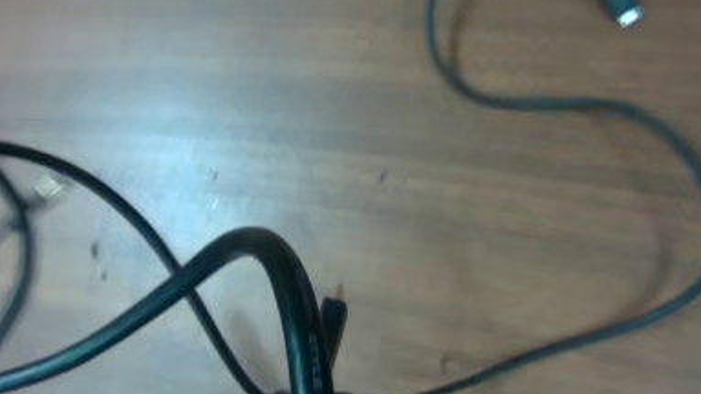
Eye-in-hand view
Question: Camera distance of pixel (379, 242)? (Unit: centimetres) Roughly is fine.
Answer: 40 cm

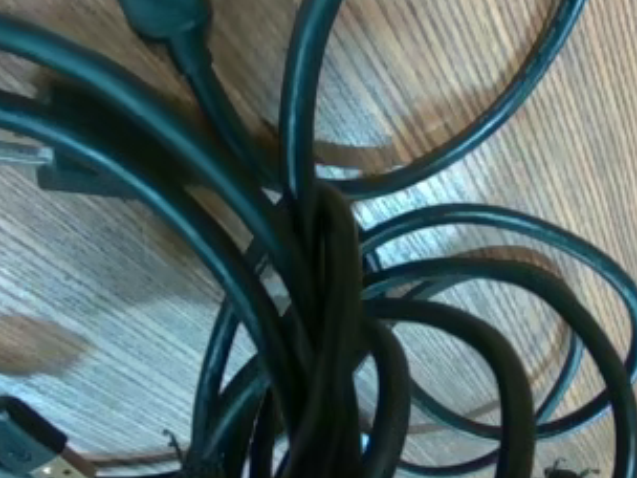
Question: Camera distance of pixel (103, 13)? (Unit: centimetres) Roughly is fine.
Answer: 14 cm

